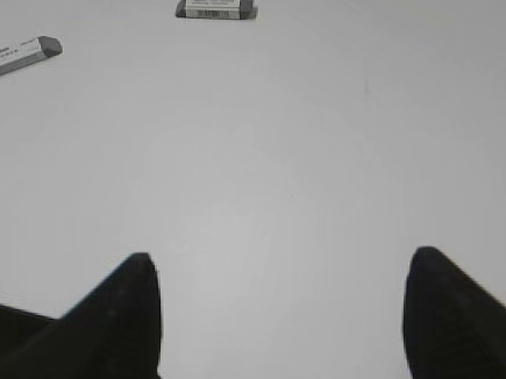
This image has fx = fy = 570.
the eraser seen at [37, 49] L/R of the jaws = left
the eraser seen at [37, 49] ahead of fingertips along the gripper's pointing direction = 35.0 centimeters
